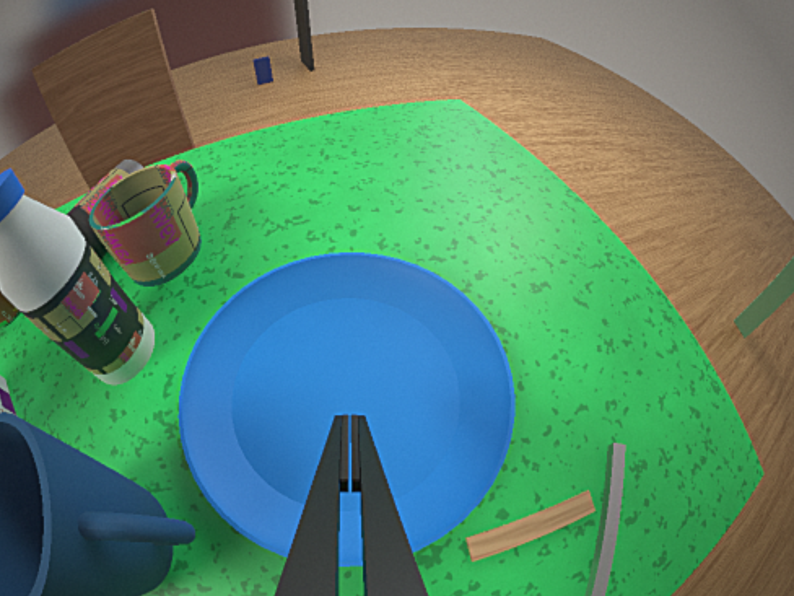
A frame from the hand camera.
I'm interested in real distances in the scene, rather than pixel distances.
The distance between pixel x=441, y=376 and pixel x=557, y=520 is 99 mm.
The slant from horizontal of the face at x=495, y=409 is 32 deg.
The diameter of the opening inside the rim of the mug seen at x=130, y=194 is 65 mm.
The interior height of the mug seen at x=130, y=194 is 61 mm.
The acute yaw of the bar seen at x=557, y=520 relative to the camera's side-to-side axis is 14 deg.
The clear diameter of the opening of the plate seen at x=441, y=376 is 168 mm.
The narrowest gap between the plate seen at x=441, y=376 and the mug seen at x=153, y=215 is 67 mm.
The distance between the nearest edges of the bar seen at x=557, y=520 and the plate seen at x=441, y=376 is 18 mm.
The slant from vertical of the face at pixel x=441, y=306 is 61 deg.
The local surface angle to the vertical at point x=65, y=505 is 0 deg.
